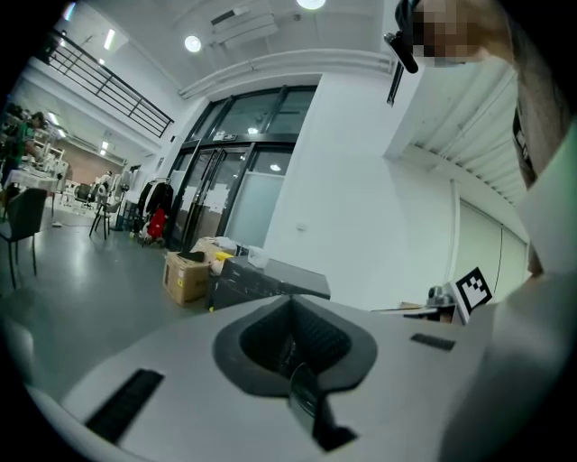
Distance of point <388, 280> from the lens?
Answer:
4.1 feet.
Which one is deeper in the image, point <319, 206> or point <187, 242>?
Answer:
It's point <187, 242>.
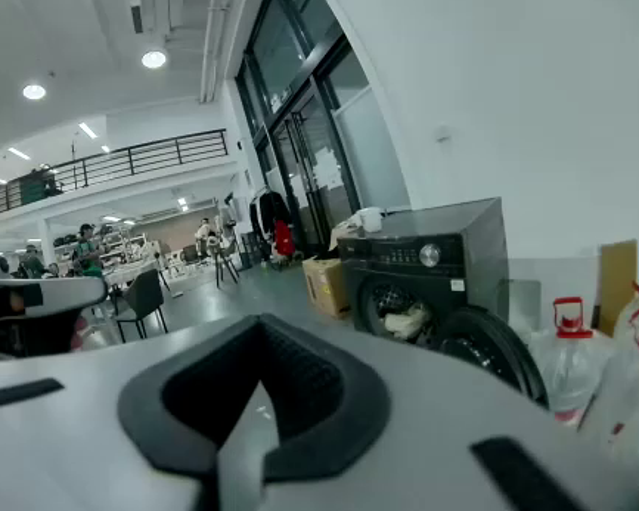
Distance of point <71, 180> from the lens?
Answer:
10.2 feet.
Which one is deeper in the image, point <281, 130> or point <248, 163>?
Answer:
It's point <248, 163>.
